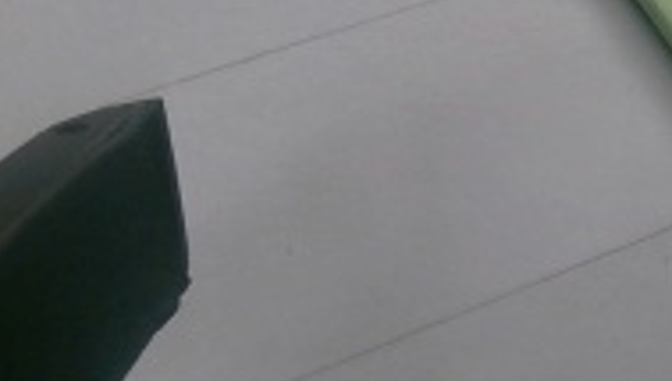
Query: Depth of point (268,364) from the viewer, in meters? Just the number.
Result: 0.206
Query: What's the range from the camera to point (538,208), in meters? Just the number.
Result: 0.213
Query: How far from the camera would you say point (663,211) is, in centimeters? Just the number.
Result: 20.5
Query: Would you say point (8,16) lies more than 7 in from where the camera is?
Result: yes
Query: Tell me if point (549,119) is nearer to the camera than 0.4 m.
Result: yes
